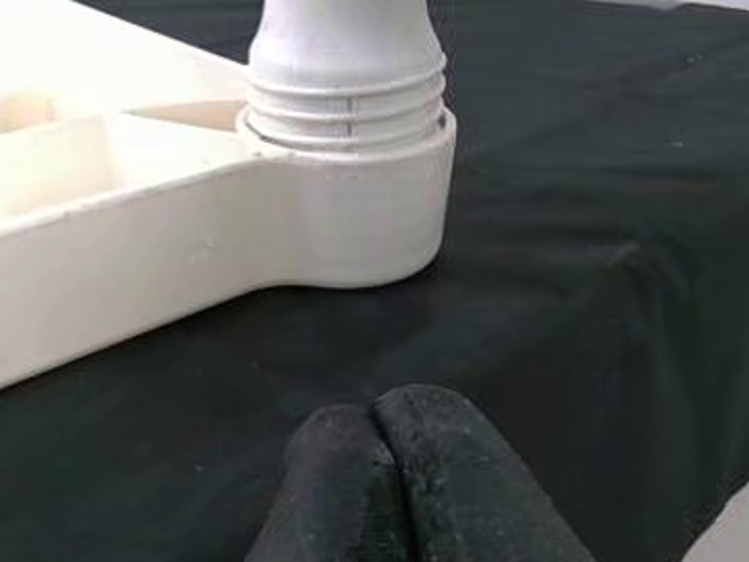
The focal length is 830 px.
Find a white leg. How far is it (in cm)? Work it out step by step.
Position in the image: (347, 62)
Endpoints: (265, 3), (424, 3)
Size in pixels = 424 - 265 = 159 px
Physical size ≈ 3.9 cm
Depth = focal length × physical size / size in pixels = 830 × 3.9 / 159 = 20.4 cm
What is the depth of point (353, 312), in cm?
21.9
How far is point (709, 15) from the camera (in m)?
0.474
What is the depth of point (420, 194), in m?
0.217
